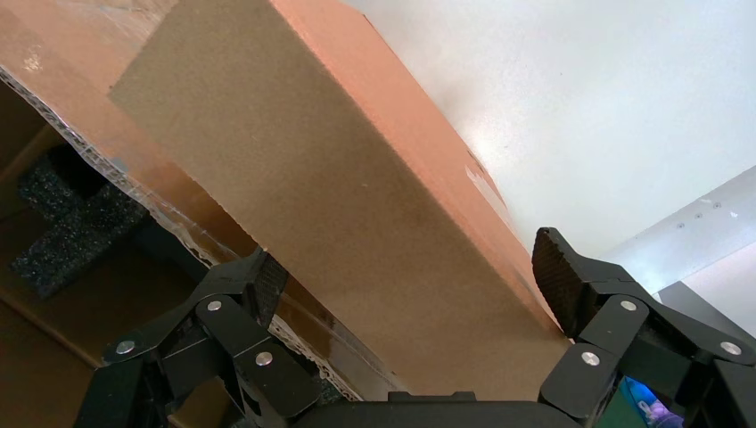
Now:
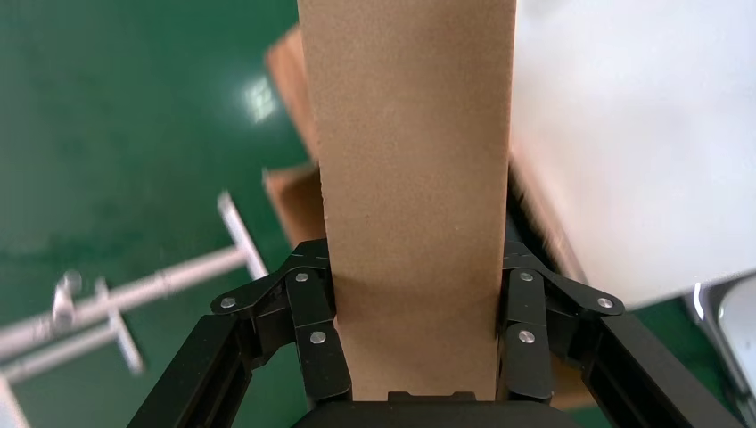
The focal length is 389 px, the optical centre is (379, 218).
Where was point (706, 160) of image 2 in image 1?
[548, 126]
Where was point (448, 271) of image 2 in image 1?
moved
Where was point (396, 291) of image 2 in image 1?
moved
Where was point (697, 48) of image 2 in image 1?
out of view
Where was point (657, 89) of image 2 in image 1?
[469, 30]
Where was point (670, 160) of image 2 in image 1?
[506, 133]
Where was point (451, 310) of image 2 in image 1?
moved
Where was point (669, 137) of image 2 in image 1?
[499, 101]
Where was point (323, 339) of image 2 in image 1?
on the gripper
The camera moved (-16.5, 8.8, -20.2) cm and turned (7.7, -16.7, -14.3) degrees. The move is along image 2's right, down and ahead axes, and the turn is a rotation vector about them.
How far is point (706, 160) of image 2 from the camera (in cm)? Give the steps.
Match in image 1: (548, 126)
Lens distortion: small
Without the rotation = (548, 126) rotated by (-7.7, 16.7, 14.3) degrees = (717, 235)
Parallax in y = 235 - 160 = 75 px
Pixels from centre = 235 - 218 = 17 px
Depth = (focal length * move down - pixels from centre * move ahead) / parallax = (389 * 8.8 - 17 * (-20.2)) / 75 = (3423.2 - (-343.4)) / 75 = 3766.6 / 75 = 50.2 cm
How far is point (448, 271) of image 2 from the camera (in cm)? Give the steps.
Match in image 1: it moved, so can't triangulate
Depth ~ 12.4 cm
